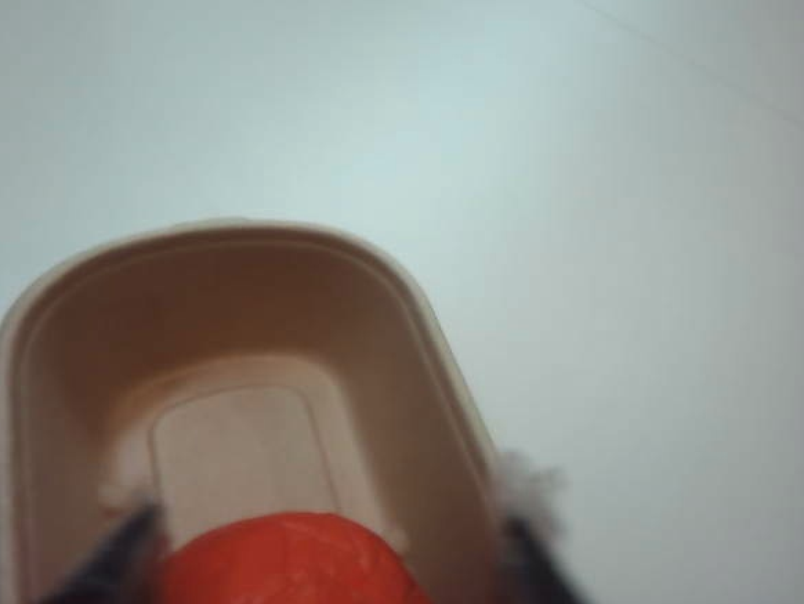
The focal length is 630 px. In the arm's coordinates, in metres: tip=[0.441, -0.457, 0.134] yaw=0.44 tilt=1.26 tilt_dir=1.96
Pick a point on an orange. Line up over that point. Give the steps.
Orange: at (285, 567)
Where the gripper would land: (311, 579)
Error right in the picture ≈ -0.005 m
Error up in the picture ≈ 0.003 m
Picture right, in the arm's axes = (cos(yaw), sin(yaw)) = (cos(0.44), sin(0.44)) = (0.905, 0.426)
Picture up, in the arm's axes = (-sin(yaw), cos(yaw)) = (-0.426, 0.905)
Move = error right * picture right + error up * picture up = -0.005 * (0.905, 0.426) + 0.003 * (-0.426, 0.905) = (-0.006, 0.001) m
Goal = tip + move = (0.441, -0.457) + (-0.006, 0.001) = (0.435, -0.456) m
Distance to move = sqrt((-0.006)^2 + 0.001^2) = 0.006 m
Lined up already (within 0.02 m)? 0.006 < 0.02, so yes
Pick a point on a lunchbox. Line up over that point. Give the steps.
Lunchbox: at (224, 237)
Where the gripper would land: (311, 579)
Error right in the picture ≈ -0.035 m
Error up in the picture ≈ 0.100 m
Picture right, in the arm's axes = (cos(yaw), sin(yaw)) = (cos(0.44), sin(0.44)) = (0.905, 0.426)
Picture up, in the arm's axes = (-sin(yaw), cos(yaw)) = (-0.426, 0.905)
Move = error right * picture right + error up * picture up = -0.035 * (0.905, 0.426) + 0.100 * (-0.426, 0.905) = (-0.074, 0.076) m
Goal = tip + move = (0.441, -0.457) + (-0.074, 0.076) = (0.367, -0.381) m
Distance to move = sqrt((-0.074)^2 + 0.076^2) = 0.106 m
Lined up already (within 0.02 m)? 0.106 >= 0.02, so no
